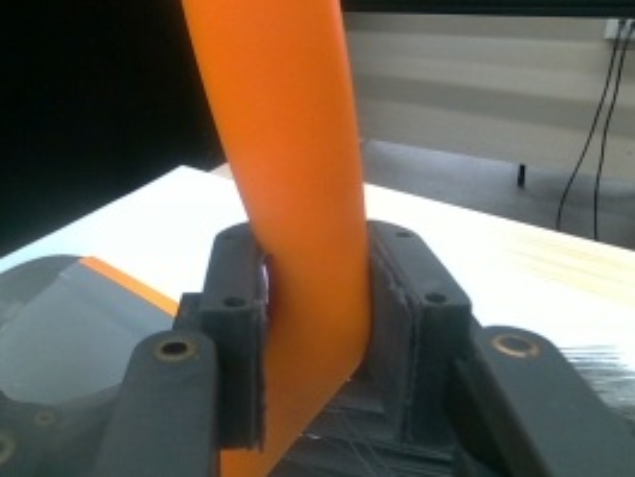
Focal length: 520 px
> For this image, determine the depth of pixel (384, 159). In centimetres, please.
211.0 centimetres
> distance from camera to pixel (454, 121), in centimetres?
151.7 centimetres
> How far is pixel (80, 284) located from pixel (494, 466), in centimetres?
39.3 centimetres
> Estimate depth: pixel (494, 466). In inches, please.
2.6 inches
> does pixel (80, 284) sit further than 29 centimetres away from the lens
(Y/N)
Y
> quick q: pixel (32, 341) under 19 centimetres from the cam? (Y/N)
N
